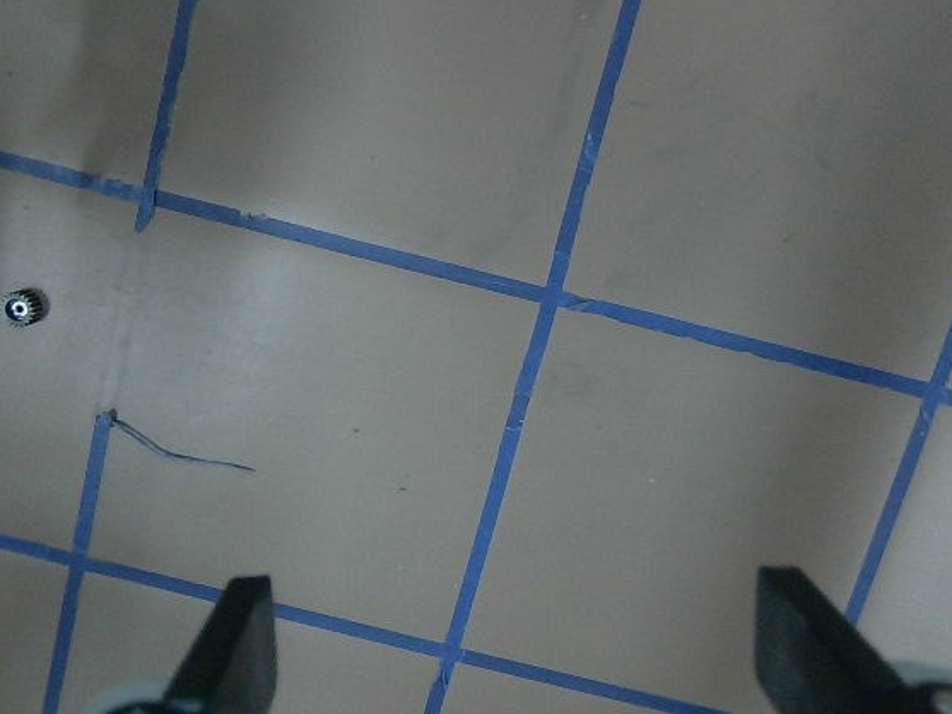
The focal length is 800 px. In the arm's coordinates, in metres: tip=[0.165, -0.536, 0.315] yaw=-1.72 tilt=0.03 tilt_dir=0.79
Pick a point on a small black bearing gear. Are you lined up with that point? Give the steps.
Small black bearing gear: at (24, 304)
Where the gripper would land: (485, 349)
Gap right in the image ≈ -0.273 m
Gap up in the image ≈ 0.035 m
Image right, in the arm's axes = (cos(yaw), sin(yaw)) = (cos(-1.72), sin(-1.72)) = (-0.149, -0.989)
Image up, in the arm's axes = (-sin(yaw), cos(yaw)) = (0.989, -0.149)
Move = gap right · image right + gap up · image up = -0.273 · (-0.149, -0.989) + 0.035 · (0.989, -0.149) = (0.075, 0.265) m
Target = tip + move = (0.165, -0.536) + (0.075, 0.265) = (0.240, -0.271) m
Length of the move = √(0.075² + 0.265²) = 0.275 m
Lined up (within 0.02 m)? 0.275 ≥ 0.02, so no
